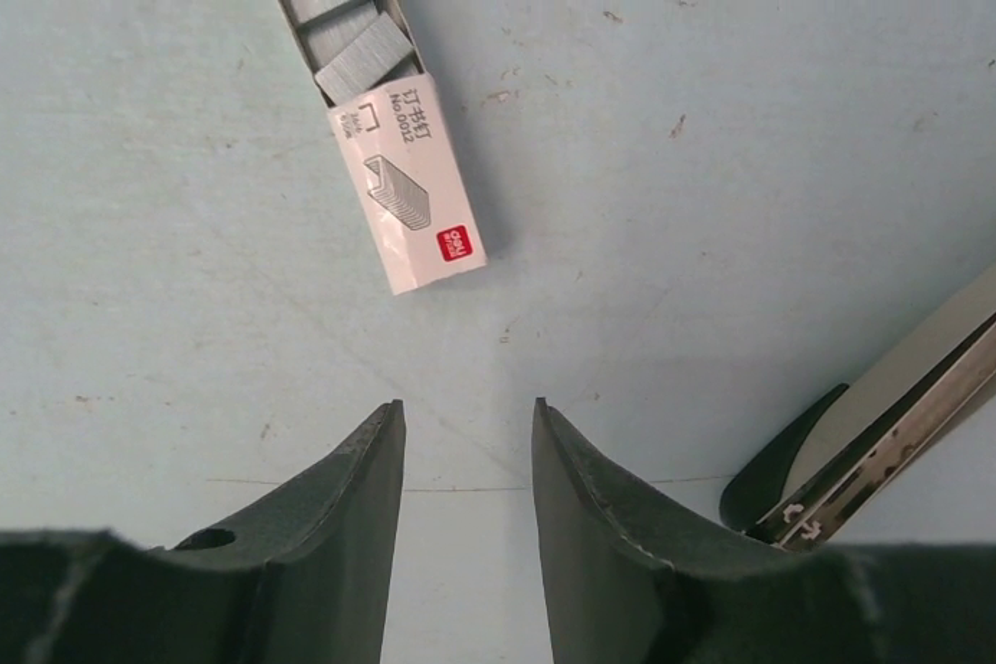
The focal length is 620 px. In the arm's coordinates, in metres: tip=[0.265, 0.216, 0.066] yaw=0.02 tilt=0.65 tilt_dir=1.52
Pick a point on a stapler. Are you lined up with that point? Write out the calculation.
Stapler: pixel (868, 428)
Where the gripper would land, going straight down: (457, 355)
Offset right in the picture: about 0.126 m
Offset up in the picture: about -0.018 m
Picture right, in the arm's axes = (cos(yaw), sin(yaw)) = (cos(0.02), sin(0.02)) = (1.000, 0.020)
Picture up, in the arm's axes = (-sin(yaw), cos(yaw)) = (-0.020, 1.000)
Move = offset right * picture right + offset up * picture up = 0.126 * (1.000, 0.020) + (-0.018) * (-0.020, 1.000) = (0.126, -0.015) m
Goal = tip + move = (0.265, 0.216) + (0.126, -0.015) = (0.391, 0.201) m
Length of the move = sqrt(0.126^2 + (-0.015)^2) = 0.127 m
Lined up (within 0.02 m)? 0.127 >= 0.02, so no
